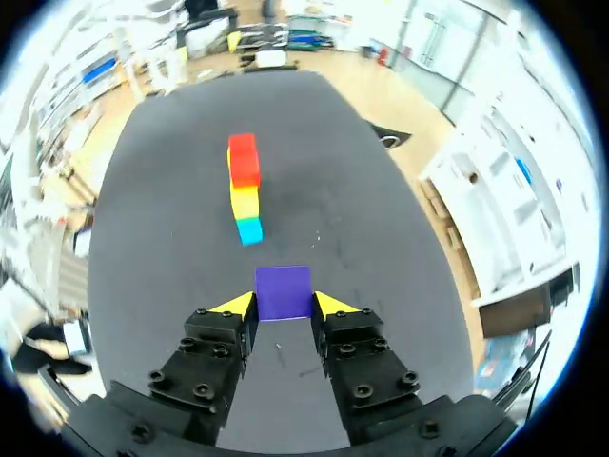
1. For this image, determine the depth of the surface at column 189, row 247. [centimetres]
27.6 centimeters
2. Give the depth of the surface at column 383, row 62 relative to the camera. [centimetres]
281.7 centimeters
3. Which has the larger distance to the camera, the surface at column 224, row 62 or the surface at column 225, row 168?
The surface at column 224, row 62
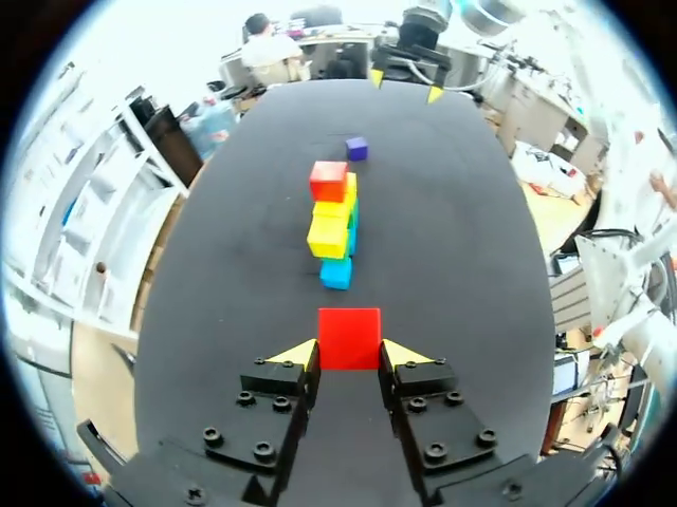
4. For this image, determine the depth of the surface at column 212, row 222. [centimetres]
33.2 centimeters
5. Give the depth of the surface at column 382, row 405 relative to the camera. [centimetres]
21.5 centimeters
6. Which has the larger distance to the camera, the surface at column 365, row 346 or the surface at column 507, row 102?
The surface at column 507, row 102
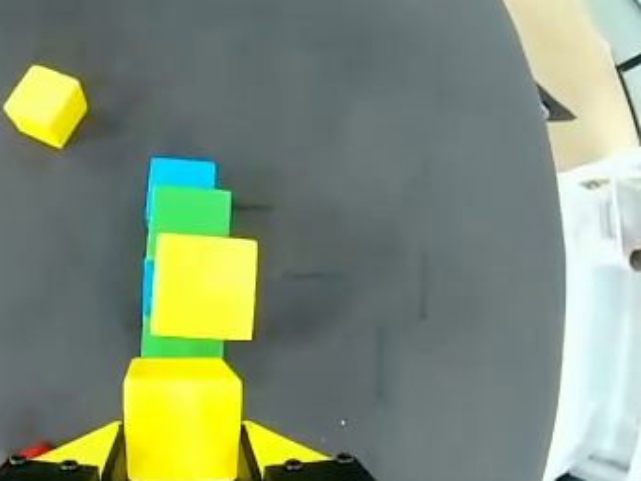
7. For this image, determine the depth of the surface at column 375, row 403. [centimetres]
22.1 centimeters
8. Give the depth of the surface at column 461, row 357 relative to the camera. [centimetres]
24.9 centimeters
9. Which has the larger distance to the camera, the surface at column 34, row 305 or the surface at column 309, row 83?
The surface at column 309, row 83
